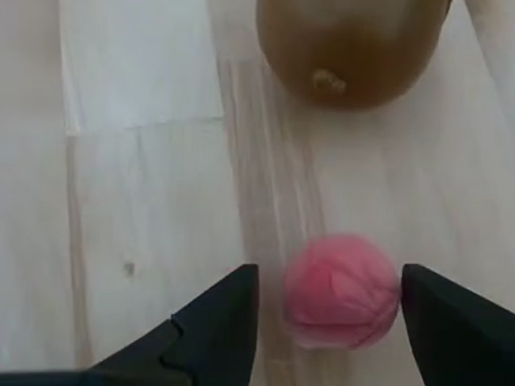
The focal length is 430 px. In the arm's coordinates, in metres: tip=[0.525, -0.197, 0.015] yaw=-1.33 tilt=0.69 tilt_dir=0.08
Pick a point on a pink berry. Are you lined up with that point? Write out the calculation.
Pink berry: at (343, 292)
Spot straight below the gripper: (334, 286)
Offset right in the picture ≈ 0.000 m
Offset up in the picture ≈ -0.003 m
Picture right, in the arm's axes = (cos(yaw), sin(yaw)) = (cos(-1.33), sin(-1.33)) = (0.238, -0.971)
Picture up, in the arm's axes = (-sin(yaw), cos(yaw)) = (0.971, 0.238)
Move = offset right × picture right + offset up × picture up = 0.000 × (0.238, -0.971) + (-0.003) × (0.971, 0.238) = (-0.003, -0.001) m
Target = tip + move = (0.525, -0.197) + (-0.003, -0.001) = (0.522, -0.198) m
Length of the move = √((-0.003)² + (-0.001)²) = 0.003 m
Lined up (within 0.02 m)? 0.003 < 0.02, so yes
